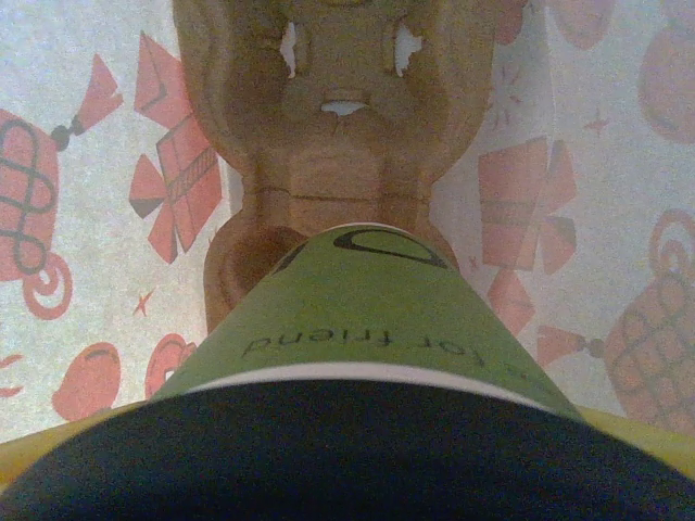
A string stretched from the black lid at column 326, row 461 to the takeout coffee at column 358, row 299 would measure 3.2 cm.
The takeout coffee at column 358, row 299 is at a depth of 7.4 cm.
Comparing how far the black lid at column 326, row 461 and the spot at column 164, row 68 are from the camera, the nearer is the black lid at column 326, row 461.
